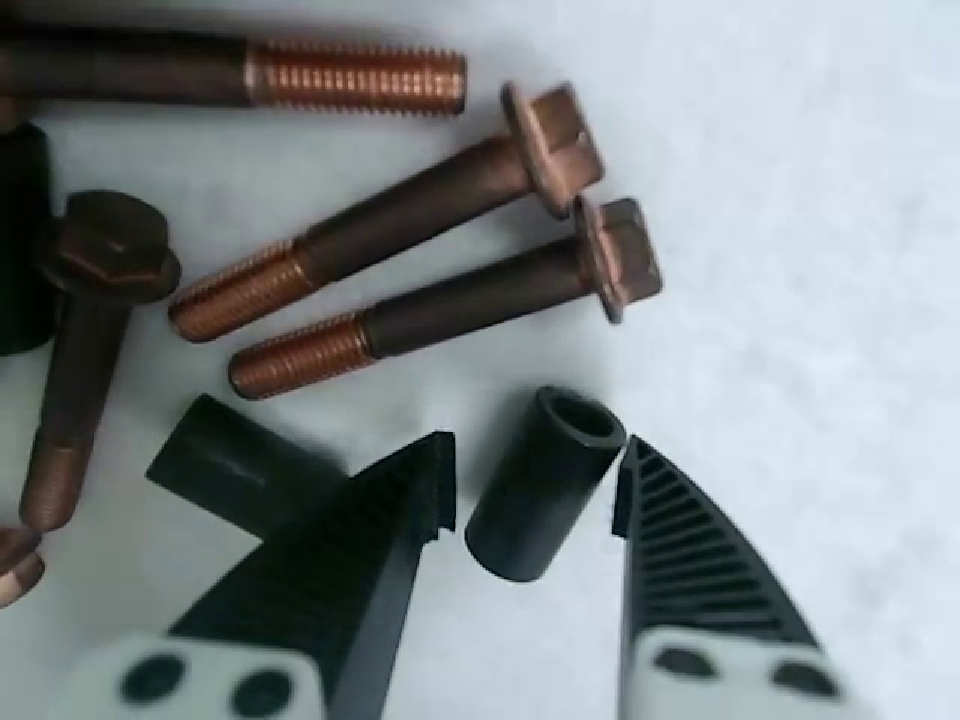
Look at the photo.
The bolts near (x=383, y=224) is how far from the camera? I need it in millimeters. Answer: 96 mm
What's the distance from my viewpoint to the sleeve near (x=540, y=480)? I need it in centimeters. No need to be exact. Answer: 11 cm
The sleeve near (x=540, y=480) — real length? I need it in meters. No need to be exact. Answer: 0.04 m
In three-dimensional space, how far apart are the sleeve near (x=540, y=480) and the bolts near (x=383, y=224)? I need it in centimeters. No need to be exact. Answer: 5 cm
